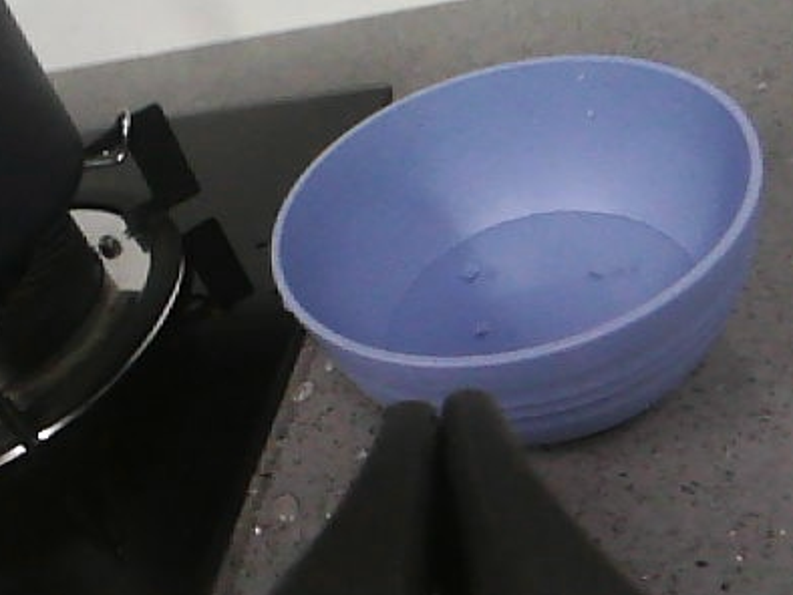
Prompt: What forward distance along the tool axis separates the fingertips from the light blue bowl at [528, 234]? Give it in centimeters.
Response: roughly 23.8 cm

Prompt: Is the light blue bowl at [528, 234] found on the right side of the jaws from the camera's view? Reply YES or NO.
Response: YES

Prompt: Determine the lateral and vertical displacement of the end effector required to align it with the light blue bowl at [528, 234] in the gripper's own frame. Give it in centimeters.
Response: 3.4 cm to the right, then 6.8 cm down

